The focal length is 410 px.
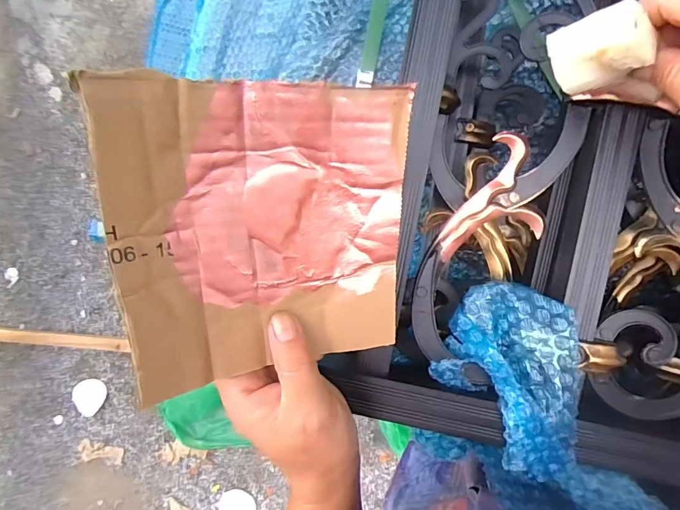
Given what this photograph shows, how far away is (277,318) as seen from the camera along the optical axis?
234mm

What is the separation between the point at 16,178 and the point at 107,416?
97.2cm

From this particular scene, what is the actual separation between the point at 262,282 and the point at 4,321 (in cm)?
164.8

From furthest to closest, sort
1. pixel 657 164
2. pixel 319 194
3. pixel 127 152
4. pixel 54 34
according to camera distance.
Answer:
1. pixel 54 34
2. pixel 657 164
3. pixel 319 194
4. pixel 127 152

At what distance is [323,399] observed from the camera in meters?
0.229

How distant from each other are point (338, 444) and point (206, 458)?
120.1 centimetres

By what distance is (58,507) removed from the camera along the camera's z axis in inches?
50.21

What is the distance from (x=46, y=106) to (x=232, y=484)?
137.7cm

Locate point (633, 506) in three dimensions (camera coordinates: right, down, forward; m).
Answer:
(0.208, 0.178, 0.282)

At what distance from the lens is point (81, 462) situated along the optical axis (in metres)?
1.252

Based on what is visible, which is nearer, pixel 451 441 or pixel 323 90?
pixel 323 90

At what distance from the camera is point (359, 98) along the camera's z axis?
21.4 centimetres

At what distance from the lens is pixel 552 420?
0.269 metres

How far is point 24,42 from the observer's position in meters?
1.440

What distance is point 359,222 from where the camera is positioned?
0.244m

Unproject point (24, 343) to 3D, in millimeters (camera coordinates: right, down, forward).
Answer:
(-950, 266, 1275)

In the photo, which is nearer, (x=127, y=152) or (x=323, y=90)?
(x=127, y=152)

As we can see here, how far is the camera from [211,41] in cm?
54.1

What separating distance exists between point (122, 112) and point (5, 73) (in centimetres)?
177.9

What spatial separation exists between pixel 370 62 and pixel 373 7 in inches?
2.26

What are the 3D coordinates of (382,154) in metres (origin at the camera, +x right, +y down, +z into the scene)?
(0.024, -0.057, 0.231)

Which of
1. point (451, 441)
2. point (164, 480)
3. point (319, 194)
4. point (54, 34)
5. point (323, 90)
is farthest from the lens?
point (54, 34)

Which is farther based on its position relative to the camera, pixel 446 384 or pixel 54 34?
pixel 54 34
